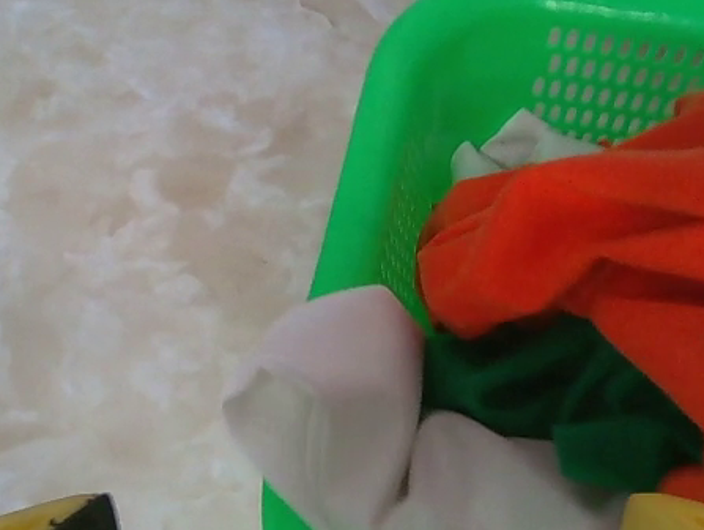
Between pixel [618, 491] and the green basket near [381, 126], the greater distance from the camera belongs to the green basket near [381, 126].
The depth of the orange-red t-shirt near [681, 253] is 5 inches.
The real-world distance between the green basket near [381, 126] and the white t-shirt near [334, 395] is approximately 4 inches.
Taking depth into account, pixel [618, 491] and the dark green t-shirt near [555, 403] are 1 inch apart.
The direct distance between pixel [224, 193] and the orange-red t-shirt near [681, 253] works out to 9 inches.
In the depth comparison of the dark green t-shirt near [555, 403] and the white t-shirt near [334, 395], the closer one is the white t-shirt.
